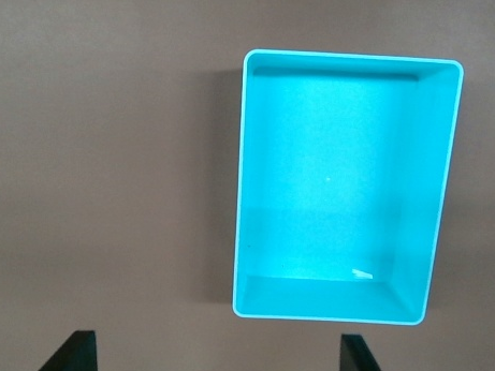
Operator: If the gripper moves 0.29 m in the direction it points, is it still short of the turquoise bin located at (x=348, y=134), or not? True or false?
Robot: true
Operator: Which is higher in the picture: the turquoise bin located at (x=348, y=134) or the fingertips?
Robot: the turquoise bin located at (x=348, y=134)
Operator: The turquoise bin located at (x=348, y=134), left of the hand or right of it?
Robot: right
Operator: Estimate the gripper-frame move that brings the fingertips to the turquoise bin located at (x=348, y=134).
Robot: 0.148 m to the right, 0.088 m up, 0.409 m forward
